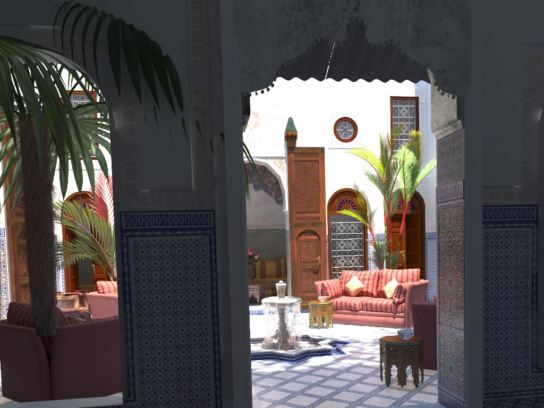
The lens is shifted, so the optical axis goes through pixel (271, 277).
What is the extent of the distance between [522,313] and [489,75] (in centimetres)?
134

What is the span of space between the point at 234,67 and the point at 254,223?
7.27 metres

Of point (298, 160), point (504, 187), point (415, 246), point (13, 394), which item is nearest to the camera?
point (504, 187)

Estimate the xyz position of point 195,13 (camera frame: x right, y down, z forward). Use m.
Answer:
(-0.38, -1.32, 2.32)

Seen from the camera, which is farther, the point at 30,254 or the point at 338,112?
the point at 338,112

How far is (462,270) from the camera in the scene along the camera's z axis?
232 cm

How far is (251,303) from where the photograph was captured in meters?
8.03

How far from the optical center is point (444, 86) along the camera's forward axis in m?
2.23

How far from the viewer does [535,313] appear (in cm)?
267

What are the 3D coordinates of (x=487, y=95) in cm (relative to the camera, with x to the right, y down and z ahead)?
(118, -100, 256)

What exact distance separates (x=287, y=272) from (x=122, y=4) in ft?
17.5

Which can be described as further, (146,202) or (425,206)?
(425,206)

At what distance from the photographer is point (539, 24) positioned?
2.58 m

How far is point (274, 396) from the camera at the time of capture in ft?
10.3

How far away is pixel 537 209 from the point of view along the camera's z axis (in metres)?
2.64

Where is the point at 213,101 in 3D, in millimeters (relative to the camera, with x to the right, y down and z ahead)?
(-299, -895, 2370)

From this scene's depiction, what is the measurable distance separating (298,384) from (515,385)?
1411mm

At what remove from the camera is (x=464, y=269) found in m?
2.30

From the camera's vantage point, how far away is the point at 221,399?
245 cm

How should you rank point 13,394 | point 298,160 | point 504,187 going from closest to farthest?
point 504,187
point 13,394
point 298,160

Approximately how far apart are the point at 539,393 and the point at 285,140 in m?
5.31

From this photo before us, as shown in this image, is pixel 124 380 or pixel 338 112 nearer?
pixel 124 380

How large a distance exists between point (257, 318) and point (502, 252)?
4409 millimetres
